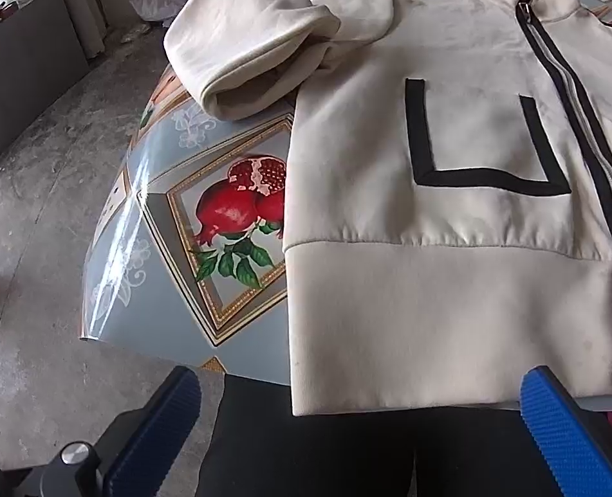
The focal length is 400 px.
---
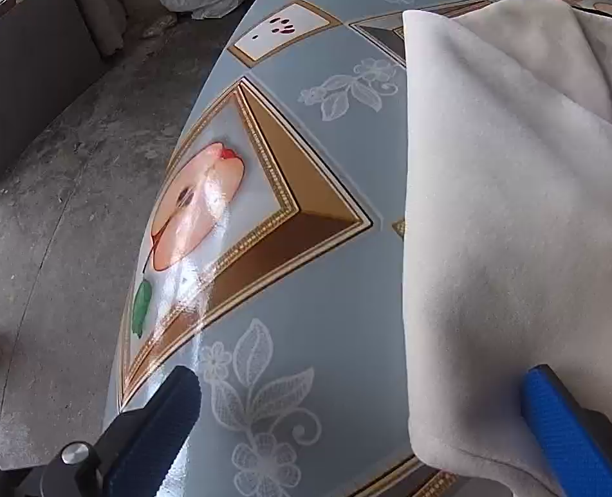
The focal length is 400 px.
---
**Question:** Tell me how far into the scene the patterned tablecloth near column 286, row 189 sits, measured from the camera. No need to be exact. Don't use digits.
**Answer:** seventeen centimetres

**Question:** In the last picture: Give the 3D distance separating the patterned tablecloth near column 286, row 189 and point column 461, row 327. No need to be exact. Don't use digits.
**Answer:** nine centimetres

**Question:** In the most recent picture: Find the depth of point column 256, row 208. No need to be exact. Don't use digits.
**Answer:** sixteen centimetres

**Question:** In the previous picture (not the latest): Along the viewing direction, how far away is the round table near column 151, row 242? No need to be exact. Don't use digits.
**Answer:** twenty-five centimetres

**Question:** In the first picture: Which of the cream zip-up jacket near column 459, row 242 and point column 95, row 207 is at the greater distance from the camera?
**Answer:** point column 95, row 207

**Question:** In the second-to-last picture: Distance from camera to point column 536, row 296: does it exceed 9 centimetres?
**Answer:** yes

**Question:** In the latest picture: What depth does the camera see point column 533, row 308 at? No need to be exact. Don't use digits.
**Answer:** ten centimetres

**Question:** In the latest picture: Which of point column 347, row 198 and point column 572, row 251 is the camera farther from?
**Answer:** point column 347, row 198

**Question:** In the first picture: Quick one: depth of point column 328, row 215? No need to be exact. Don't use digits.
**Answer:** twenty-four centimetres

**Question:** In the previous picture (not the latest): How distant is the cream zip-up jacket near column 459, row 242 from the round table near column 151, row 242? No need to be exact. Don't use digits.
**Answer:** twenty centimetres

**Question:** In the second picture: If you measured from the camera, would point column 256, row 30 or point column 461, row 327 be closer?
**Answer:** point column 461, row 327

